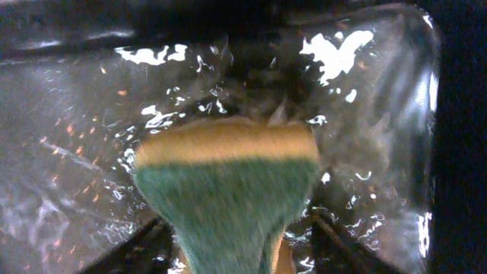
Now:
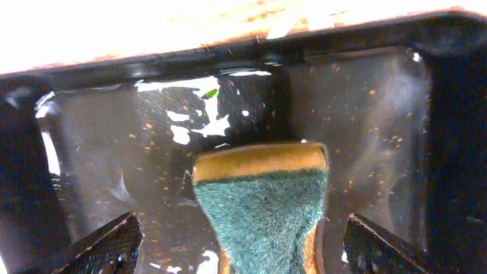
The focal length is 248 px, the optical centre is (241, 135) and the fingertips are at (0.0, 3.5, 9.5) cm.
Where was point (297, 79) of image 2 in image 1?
[273, 49]
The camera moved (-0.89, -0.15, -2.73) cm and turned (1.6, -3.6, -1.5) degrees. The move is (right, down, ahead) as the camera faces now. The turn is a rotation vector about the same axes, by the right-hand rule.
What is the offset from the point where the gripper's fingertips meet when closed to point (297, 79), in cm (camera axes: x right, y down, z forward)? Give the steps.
In image 1: (273, 49)
Lens distortion: small
With the camera's turn undone = (273, 49) rotated by (-1.6, 3.6, 1.5) degrees = (291, 57)
Disparity in y = 57 - 79 = -22 px
Pixels from centre = 57 - 135 = -78 px
Depth = (focal length * move down - pixels from centre * move ahead) / disparity = (248 * (-0.15) - (-78) * (-2.73)) / (-22) = (-37.2 - 212.94) / (-22) = -250.14 / (-22) = 11.4 cm
Right of the camera = (x - centre x) * depth / focal length = (297 - 241) * 11.4 / 248 = 2.6 cm
Down from the camera = (y - centre y) * depth / focal length = (79 - 135) * 11.4 / 248 = -2.6 cm
Offset = (right, down, depth) - fingertips = (2.6, -2.6, 11.4) - (0.0, 3.5, 9.5) = (2.6, -6.1, 1.9) cm
Is that point where the fingertips would close? no
